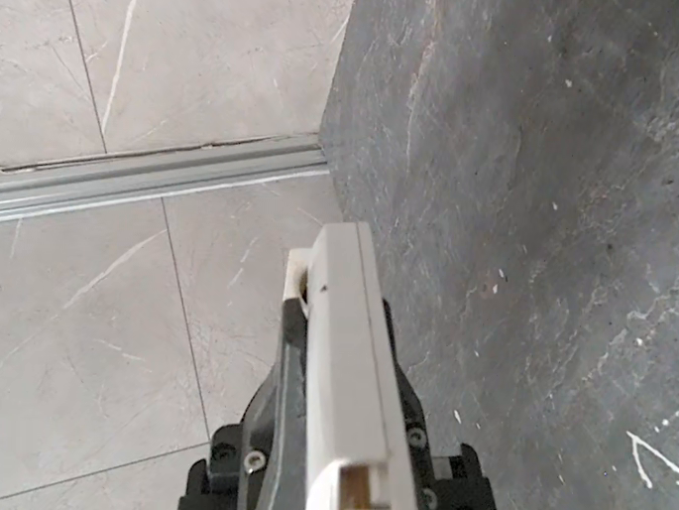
Give the 3D distance separating the point at <80, 185> and the point at <66, 125>. (Unit: metres) Leave out the unit.

0.073

camera to the point at <76, 62> longer than camera to the point at <45, 283>?

no

Which one is more in the foreground, the point at <194, 168> or the point at <472, 349>?

point at <472, 349>

What distance is the point at <66, 125> from the camera at? (Unit: metres) Leave out the unit.

0.679

Checking: how far is the point at <80, 185> from my camera right now? (Unit: metres) Leave out the unit.

0.732

